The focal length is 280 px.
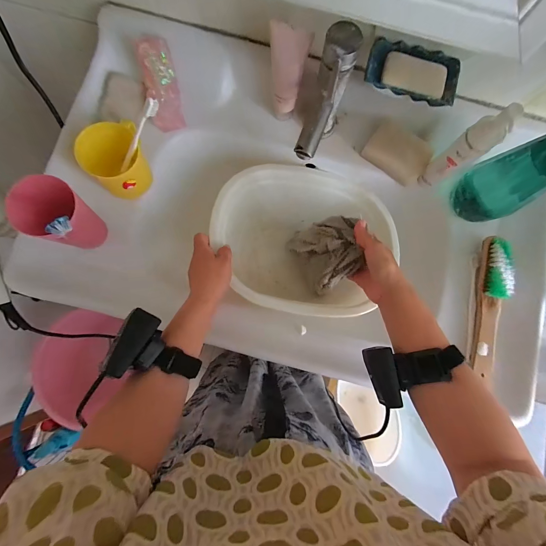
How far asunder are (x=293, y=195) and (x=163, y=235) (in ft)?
0.845

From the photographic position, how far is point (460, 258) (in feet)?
1.576

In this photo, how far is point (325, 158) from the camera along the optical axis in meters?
0.514

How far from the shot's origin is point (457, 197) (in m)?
0.472

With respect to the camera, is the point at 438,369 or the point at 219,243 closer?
the point at 438,369

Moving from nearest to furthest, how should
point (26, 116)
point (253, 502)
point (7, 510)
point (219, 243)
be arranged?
1. point (7, 510)
2. point (253, 502)
3. point (219, 243)
4. point (26, 116)

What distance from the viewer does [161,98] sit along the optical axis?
0.465 meters

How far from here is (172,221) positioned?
49.4 cm

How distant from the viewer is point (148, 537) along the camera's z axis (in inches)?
7.73

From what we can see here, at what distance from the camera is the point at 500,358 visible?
459mm

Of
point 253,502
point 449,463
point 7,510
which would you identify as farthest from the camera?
point 449,463

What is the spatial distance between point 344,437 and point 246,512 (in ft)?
0.747

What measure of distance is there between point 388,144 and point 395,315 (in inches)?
12.03

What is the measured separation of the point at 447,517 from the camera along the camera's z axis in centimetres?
25.6

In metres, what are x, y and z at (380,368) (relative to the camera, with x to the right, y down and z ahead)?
(0.132, 0.118, 0.343)

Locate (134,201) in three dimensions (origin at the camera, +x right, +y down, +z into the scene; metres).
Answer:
(-0.223, -0.116, 0.448)

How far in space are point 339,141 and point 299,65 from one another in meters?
0.148

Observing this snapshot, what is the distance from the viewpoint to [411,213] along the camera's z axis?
1.638 ft

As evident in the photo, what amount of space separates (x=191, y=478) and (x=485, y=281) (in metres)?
0.496

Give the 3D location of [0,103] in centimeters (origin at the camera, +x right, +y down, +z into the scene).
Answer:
(-66.1, -41.2, 67.4)

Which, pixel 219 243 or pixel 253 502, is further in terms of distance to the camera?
pixel 219 243

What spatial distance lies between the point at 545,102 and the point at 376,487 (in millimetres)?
606

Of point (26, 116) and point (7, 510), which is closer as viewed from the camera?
point (7, 510)
